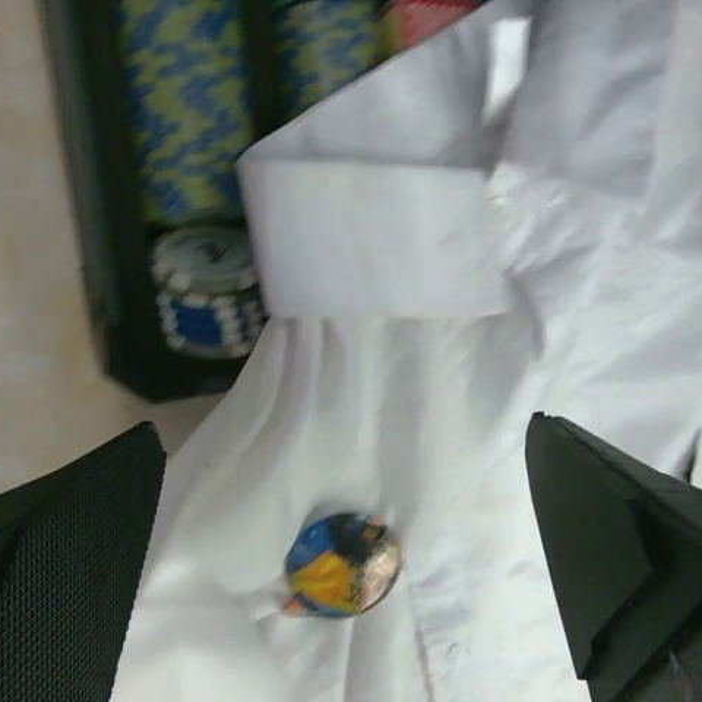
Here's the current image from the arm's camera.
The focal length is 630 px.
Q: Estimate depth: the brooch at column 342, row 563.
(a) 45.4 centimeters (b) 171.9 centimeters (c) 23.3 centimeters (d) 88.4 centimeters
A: c
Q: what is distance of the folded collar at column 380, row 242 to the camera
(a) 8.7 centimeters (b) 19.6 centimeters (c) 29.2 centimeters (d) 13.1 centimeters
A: b
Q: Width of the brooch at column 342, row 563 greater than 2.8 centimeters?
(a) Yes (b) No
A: a
